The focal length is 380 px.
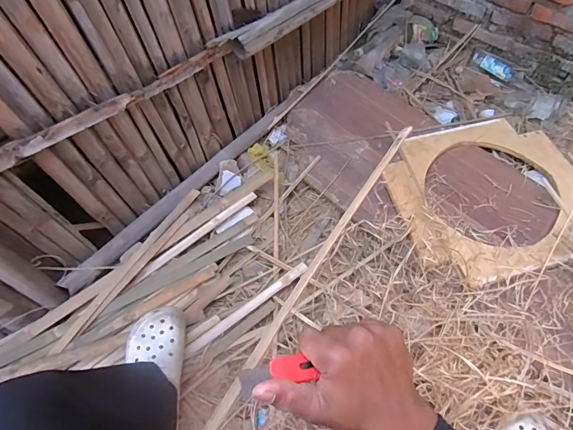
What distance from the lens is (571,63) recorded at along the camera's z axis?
3.468ft

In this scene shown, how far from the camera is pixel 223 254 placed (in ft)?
3.060

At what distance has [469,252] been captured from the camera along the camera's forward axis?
2.714 feet

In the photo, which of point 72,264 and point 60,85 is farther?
point 72,264

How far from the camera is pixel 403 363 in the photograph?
311mm

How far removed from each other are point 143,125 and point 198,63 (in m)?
0.185

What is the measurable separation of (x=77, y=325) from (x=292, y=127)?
2.359ft

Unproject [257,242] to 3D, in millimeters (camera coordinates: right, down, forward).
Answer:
(-67, 65, 943)

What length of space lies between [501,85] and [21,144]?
1.307 m

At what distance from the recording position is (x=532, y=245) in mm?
810

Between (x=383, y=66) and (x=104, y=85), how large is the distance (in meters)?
0.875

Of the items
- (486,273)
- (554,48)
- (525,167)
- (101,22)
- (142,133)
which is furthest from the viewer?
(554,48)

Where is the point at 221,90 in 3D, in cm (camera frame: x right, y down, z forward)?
(-16.4, -32.2, 98.7)

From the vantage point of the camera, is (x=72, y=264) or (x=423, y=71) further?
(x=423, y=71)

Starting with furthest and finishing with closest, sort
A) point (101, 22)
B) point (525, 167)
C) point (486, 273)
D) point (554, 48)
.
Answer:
1. point (554, 48)
2. point (525, 167)
3. point (486, 273)
4. point (101, 22)

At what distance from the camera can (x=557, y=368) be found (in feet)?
2.282

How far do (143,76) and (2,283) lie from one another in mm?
477

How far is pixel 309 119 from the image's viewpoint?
1127 millimetres

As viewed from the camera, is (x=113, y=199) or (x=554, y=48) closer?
(x=113, y=199)

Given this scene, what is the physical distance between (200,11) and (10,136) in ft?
1.443

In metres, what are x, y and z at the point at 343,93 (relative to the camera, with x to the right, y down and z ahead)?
(0.181, -0.383, 1.168)

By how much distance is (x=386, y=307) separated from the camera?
30.79 inches

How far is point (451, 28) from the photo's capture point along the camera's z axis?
49.84 inches
